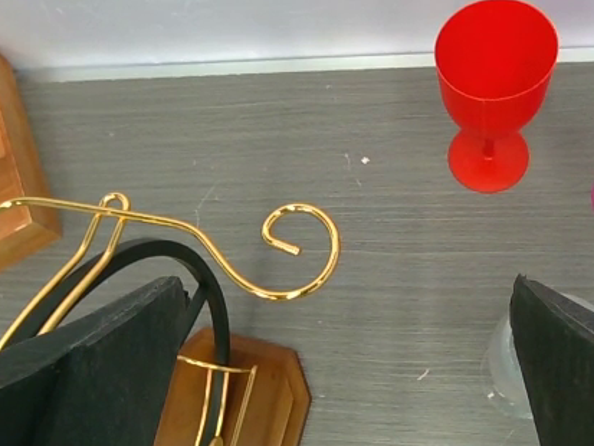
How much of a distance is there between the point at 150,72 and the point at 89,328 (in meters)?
0.59

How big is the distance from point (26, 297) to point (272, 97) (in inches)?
12.63

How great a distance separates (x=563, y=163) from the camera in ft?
1.64

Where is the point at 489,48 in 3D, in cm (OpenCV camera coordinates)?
(14.4, -13.1, 41.0)

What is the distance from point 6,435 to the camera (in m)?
0.08

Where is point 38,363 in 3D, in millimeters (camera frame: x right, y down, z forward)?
(-40, 22, 92)

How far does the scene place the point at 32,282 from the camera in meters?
0.60

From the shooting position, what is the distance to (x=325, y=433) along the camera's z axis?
472 mm

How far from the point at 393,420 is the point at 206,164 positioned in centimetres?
31.2

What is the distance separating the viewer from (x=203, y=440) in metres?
0.47

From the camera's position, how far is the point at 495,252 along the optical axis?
1.599 feet

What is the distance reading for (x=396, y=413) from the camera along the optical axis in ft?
1.52

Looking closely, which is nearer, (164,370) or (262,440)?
(164,370)

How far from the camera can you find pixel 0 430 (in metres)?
0.08

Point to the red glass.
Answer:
(494,85)

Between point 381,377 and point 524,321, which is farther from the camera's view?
point 381,377

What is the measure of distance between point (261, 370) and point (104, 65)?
41.2 cm
